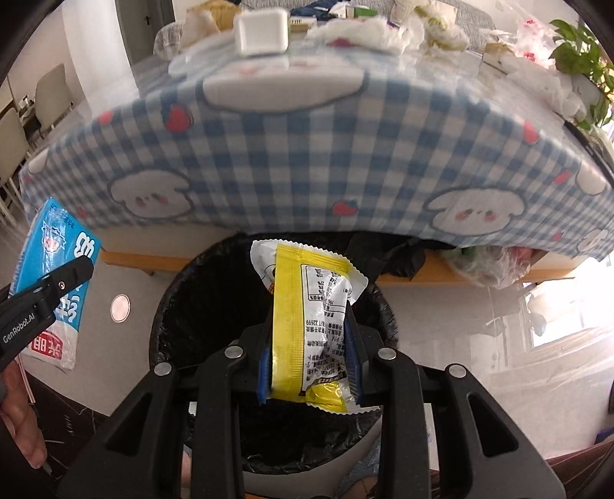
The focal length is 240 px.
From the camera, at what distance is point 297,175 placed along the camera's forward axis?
17.5cm

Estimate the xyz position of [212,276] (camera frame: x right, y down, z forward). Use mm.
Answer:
(-133, 36, 294)

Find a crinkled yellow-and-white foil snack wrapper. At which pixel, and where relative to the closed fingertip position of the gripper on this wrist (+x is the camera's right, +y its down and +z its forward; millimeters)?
[309, 311], offset (-3, -11, -32)

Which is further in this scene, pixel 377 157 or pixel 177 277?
pixel 177 277

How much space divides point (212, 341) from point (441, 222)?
0.343 meters

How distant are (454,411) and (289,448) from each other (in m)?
0.234

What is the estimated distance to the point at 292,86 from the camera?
115 millimetres

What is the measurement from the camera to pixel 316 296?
0.103 metres

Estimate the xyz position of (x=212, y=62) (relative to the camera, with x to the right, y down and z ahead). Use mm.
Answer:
(-86, -162, 142)

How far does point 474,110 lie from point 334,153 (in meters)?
0.106

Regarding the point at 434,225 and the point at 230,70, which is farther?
the point at 434,225

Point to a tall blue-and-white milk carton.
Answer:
[47, 259]

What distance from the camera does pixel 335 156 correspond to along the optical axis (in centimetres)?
15.8

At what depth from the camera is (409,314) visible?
0.492m

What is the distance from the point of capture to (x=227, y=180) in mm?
180

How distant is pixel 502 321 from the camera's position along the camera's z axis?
47.3cm

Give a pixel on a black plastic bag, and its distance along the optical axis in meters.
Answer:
(173,307), 0.250 meters

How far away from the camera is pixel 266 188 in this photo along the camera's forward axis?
187 mm

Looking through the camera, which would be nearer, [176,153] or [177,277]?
[176,153]

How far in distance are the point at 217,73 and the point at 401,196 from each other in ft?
0.569
